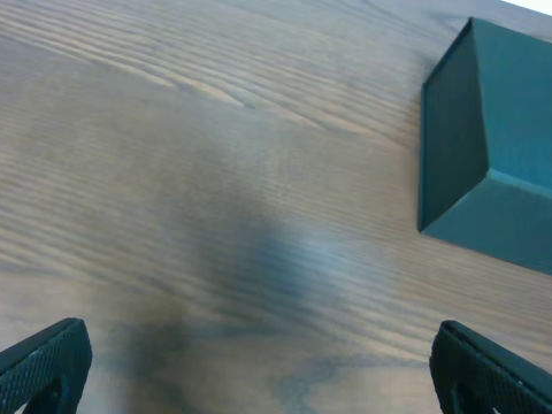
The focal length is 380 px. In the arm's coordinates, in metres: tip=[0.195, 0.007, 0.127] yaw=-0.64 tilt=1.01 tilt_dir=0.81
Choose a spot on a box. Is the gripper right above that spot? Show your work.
Box: pixel (522, 189)
Where the gripper would land: (208, 391)
Gap right in the image ≈ 0.179 m
Gap up in the image ≈ 0.110 m
Image right, in the arm's axes = (cos(yaw), sin(yaw)) = (cos(-0.64), sin(-0.64)) = (0.802, -0.597)
Image up, in the arm's axes = (-sin(yaw), cos(yaw)) = (0.597, 0.802)
Move = gap right · image right + gap up · image up = 0.179 · (0.802, -0.597) + 0.110 · (0.597, 0.802) = (0.209, -0.019) m
Target = tip + move = (0.195, 0.007) + (0.209, -0.019) = (0.404, -0.012) m
Length of the move = √(0.209² + (-0.019)²) = 0.210 m
Lined up (within 0.02 m)? 0.210 ≥ 0.02, so no
